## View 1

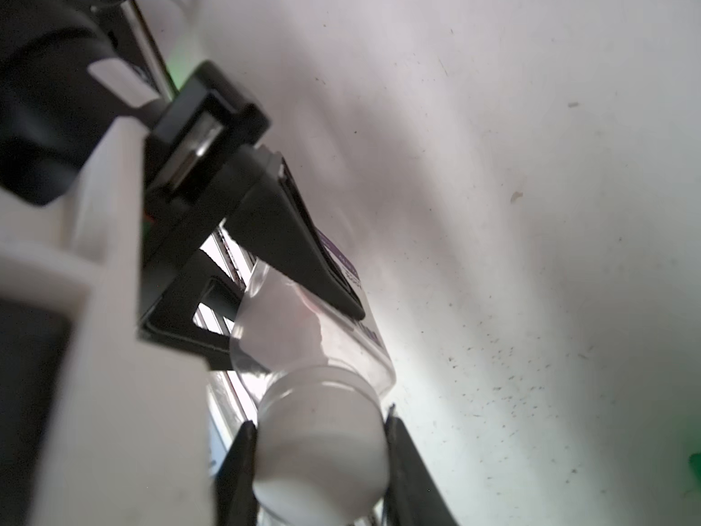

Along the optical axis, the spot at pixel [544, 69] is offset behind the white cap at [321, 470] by 0.181 m.
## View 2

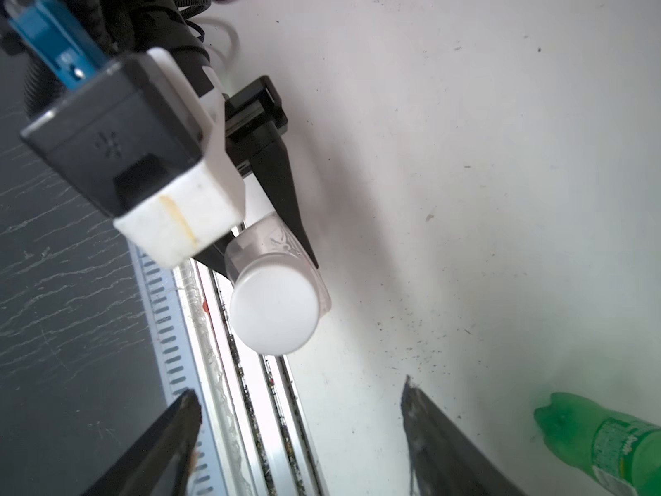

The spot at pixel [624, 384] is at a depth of 0.349 m.
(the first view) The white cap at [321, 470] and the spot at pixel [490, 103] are 0.278 m apart.
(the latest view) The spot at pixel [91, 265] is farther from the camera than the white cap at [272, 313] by 0.188 m.
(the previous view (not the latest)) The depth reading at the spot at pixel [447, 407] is 0.265 m.
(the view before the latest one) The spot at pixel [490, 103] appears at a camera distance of 0.262 m.
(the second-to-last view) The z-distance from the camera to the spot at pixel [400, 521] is 0.067 m.
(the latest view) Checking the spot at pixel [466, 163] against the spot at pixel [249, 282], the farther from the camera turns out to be the spot at pixel [466, 163].
